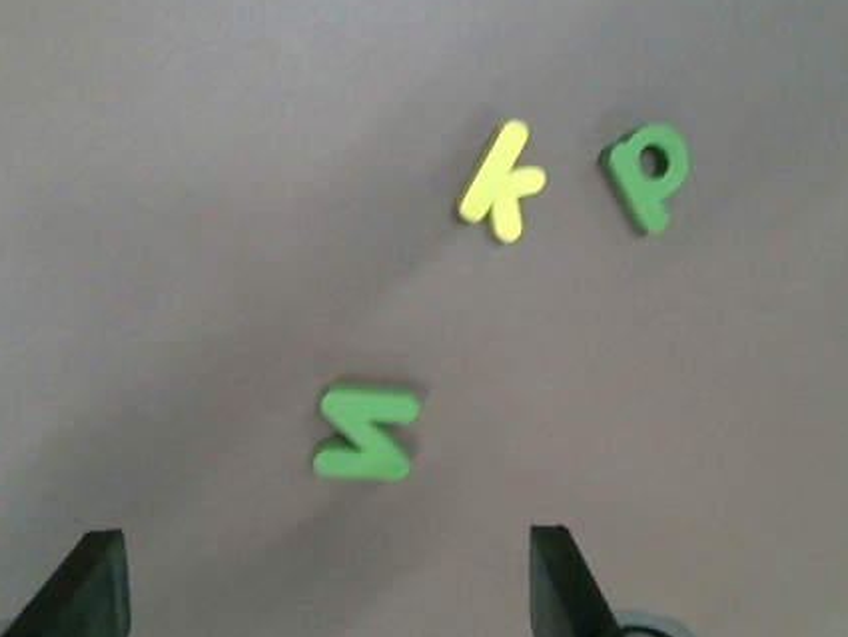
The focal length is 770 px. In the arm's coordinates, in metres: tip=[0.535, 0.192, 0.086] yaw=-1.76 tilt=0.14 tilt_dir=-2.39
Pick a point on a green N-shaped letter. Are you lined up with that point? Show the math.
Green N-shaped letter: at (368, 434)
Spot straight below the gripper: (314, 392)
Offset right in the image ~ 0.018 m
Offset up in the image ~ -0.013 m
Image right, in the arm's axes = (cos(yaw), sin(yaw)) = (cos(-1.76), sin(-1.76)) = (-0.188, -0.982)
Image up, in the arm's axes = (-sin(yaw), cos(yaw)) = (0.982, -0.188)
Move = offset right * image right + offset up * image up = 0.018 * (-0.188, -0.982) + (-0.013) * (0.982, -0.188) = (-0.016, -0.015) m
Target = tip + move = (0.535, 0.192) + (-0.016, -0.015) = (0.519, 0.177) m
Length of the move = sqrt((-0.016)**2 + (-0.015)**2) = 0.022 m
Lined up (within 0.02 m)? 0.022 >= 0.02, so no
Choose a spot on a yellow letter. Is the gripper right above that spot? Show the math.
Yellow letter: at (497, 180)
Spot straight below the gripper: (314, 392)
Offset right in the image ~ 0.059 m
Offset up in the image ~ 0.068 m
Image right, in the arm's axes = (cos(yaw), sin(yaw)) = (cos(-1.76), sin(-1.76)) = (-0.188, -0.982)
Image up, in the arm's axes = (-sin(yaw), cos(yaw)) = (0.982, -0.188)
Move = offset right * image right + offset up * image up = 0.059 * (-0.188, -0.982) + 0.068 * (0.982, -0.188) = (0.056, -0.071) m
Target = tip + move = (0.535, 0.192) + (0.056, -0.071) = (0.591, 0.121) m
Length of the move = sqrt(0.056**2 + (-0.071)**2) = 0.090 m
Lined up (within 0.02 m)? 0.090 >= 0.02, so no
